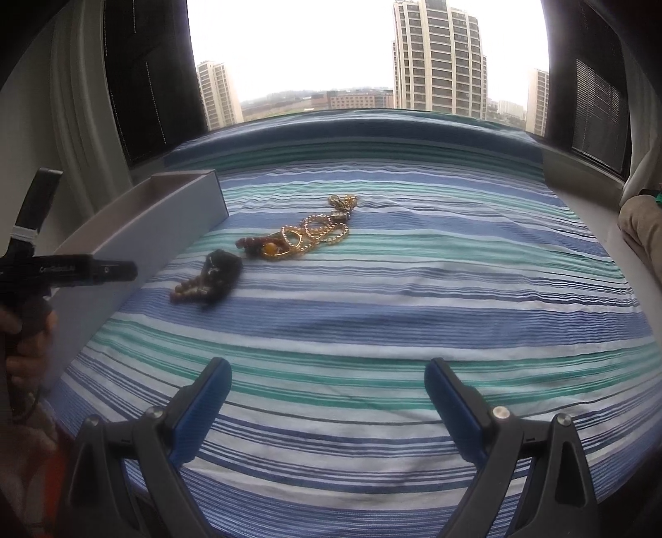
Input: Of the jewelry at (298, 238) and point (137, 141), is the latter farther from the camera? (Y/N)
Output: Y
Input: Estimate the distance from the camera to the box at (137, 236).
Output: 0.294m
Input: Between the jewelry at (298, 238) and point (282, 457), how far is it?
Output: 0.280m
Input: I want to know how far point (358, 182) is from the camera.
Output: 0.499m
